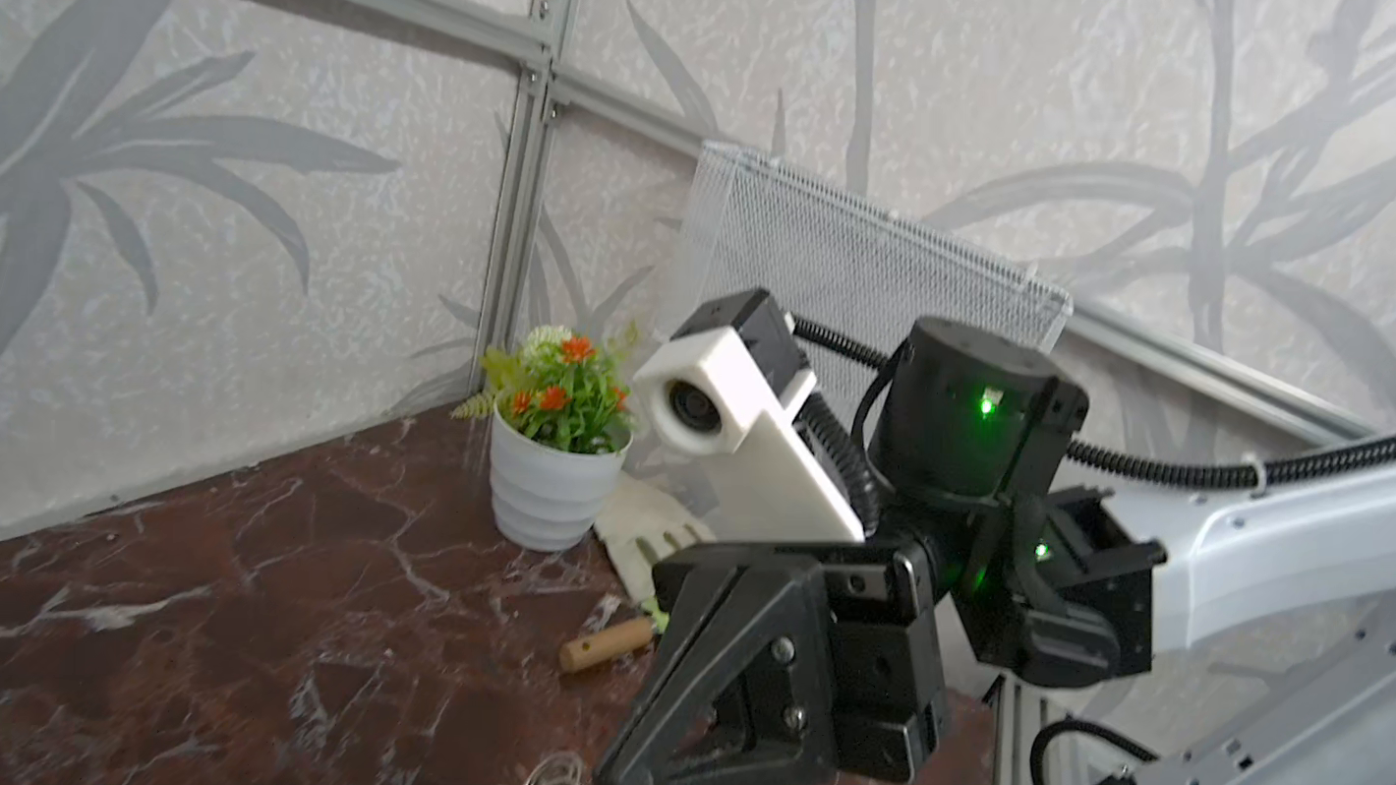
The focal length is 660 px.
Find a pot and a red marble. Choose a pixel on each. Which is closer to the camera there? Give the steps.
Pot: pixel (551, 487), depth ≈ 59.6 cm
Red marble: pixel (164, 729), depth ≈ 39.3 cm
Depths: 39.3 < 59.6
Answer: red marble
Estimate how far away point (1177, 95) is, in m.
0.550
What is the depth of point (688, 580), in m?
0.226
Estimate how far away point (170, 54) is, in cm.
45.6
